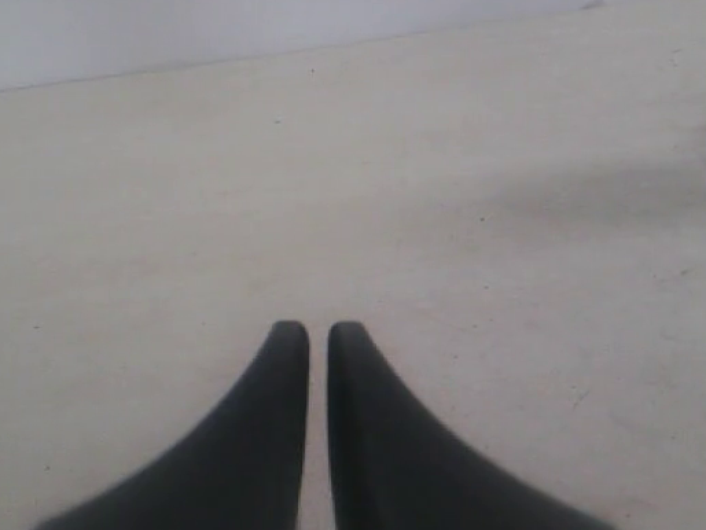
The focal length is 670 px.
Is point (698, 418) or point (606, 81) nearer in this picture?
point (698, 418)

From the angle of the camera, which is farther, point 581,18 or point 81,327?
point 581,18

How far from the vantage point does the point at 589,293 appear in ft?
1.235

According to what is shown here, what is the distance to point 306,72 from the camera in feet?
2.015

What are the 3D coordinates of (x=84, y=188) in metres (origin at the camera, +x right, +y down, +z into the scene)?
(-0.198, -0.056, 0.491)

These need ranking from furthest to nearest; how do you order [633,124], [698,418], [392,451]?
[633,124] > [698,418] > [392,451]

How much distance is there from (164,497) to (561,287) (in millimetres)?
345

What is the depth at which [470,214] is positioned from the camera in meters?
0.436

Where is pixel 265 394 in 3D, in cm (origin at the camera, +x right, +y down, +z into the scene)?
(-1.1, 1.7, 8.8)

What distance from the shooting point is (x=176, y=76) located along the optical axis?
631 mm

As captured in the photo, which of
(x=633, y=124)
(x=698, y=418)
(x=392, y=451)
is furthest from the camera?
(x=633, y=124)

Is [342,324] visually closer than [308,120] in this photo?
Yes

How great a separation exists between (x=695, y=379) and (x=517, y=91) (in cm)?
30.1

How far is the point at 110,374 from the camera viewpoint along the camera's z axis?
35.6cm

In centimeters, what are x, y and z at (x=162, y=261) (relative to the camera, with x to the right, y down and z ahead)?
(-12.0, -0.2, 42.2)

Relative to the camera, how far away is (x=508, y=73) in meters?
0.581

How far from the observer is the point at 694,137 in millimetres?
485

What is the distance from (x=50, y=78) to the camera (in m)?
0.634

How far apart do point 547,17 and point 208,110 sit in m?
0.351

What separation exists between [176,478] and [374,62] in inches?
23.41

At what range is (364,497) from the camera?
0.226 feet

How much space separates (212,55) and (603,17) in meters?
0.383

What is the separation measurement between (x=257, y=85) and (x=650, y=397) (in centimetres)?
42.0
